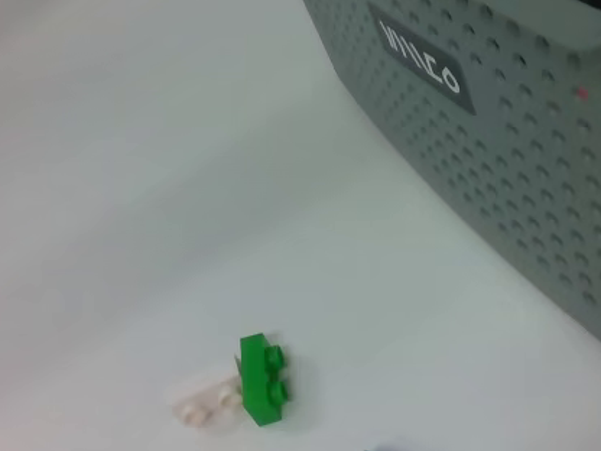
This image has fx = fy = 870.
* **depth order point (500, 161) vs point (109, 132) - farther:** Point (109, 132)
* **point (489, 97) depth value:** 0.241 meters
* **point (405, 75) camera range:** 0.299 meters
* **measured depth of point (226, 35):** 0.508 meters
